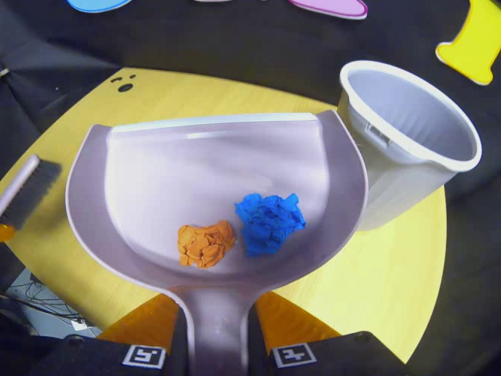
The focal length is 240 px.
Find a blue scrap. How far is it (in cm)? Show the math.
Position in the image: (269, 214)
Endpoints: (243, 228), (302, 214)
Size in the image = √((302 - 243)² + (228 - 214)²) = 61 px
Real size ≈ 3.8 cm
Distance = focal length × real size / size in the image = 240 × 3.8 / 61 = 15.0 cm
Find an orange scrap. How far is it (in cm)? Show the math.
Position in the image: (205, 242)
Endpoints: (178, 248), (235, 241)
Size in the image = √((235 - 178)² + (248 - 241)²) = 57 px
Real size ≈ 3.5 cm
Distance = focal length × real size / size in the image = 240 × 3.5 / 57 = 14.7 cm
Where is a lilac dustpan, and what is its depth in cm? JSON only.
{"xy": [162, 177], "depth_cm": 16.1}
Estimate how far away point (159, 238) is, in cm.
14.6
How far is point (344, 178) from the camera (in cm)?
13.6
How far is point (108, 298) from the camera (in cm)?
31.8
